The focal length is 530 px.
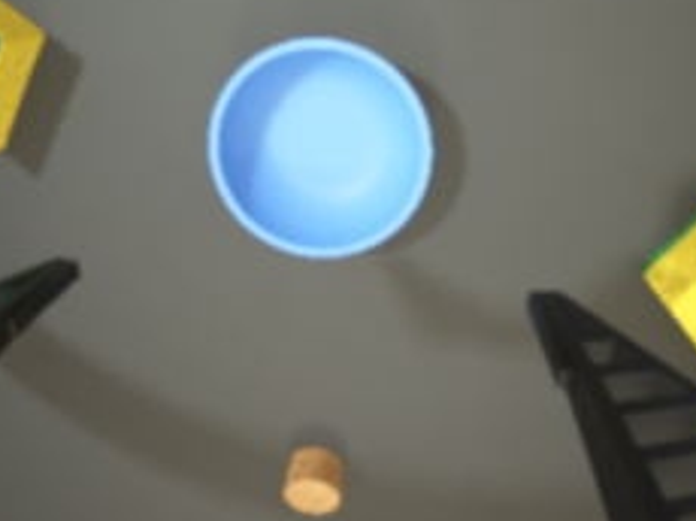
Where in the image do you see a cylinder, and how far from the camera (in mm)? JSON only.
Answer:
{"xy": [313, 480], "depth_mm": 273}

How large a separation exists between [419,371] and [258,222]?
0.371 ft

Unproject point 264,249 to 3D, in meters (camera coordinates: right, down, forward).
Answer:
(-0.037, -0.004, 0.240)

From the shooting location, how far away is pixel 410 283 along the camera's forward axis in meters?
0.241

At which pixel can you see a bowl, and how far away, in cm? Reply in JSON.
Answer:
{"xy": [319, 146], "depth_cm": 21.3}

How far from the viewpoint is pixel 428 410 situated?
0.275 meters

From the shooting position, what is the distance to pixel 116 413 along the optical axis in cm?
30.1

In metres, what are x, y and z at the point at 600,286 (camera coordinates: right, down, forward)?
(0.119, 0.016, 0.236)

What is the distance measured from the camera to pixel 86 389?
296 mm

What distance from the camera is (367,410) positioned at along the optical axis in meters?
0.278

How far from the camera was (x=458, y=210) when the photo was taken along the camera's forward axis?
22.4 centimetres

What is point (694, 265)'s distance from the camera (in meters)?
0.198

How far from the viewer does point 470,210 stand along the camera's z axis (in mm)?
224
